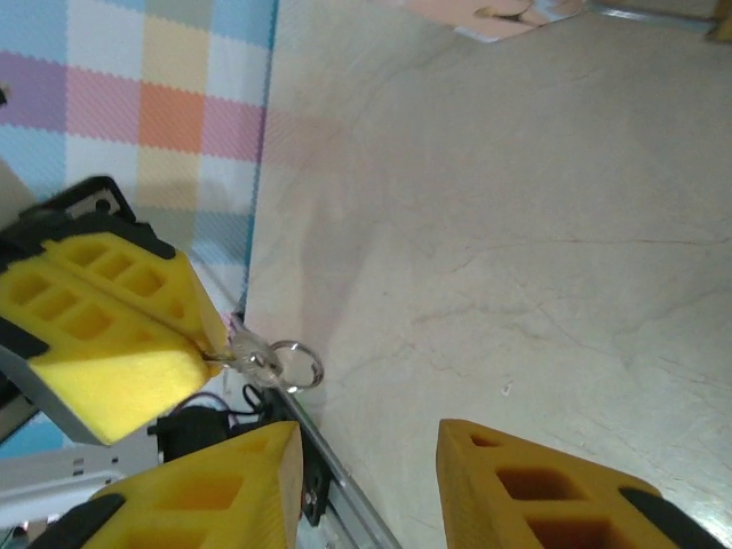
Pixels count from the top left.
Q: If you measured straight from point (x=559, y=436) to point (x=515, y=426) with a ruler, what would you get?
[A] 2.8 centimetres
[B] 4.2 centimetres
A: [A] 2.8 centimetres
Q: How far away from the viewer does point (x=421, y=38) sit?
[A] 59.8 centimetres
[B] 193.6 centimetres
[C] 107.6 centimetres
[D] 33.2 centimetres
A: [D] 33.2 centimetres
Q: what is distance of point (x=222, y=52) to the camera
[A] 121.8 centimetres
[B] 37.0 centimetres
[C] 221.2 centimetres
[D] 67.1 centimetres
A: [D] 67.1 centimetres
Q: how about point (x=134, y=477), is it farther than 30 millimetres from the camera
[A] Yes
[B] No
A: [A] Yes
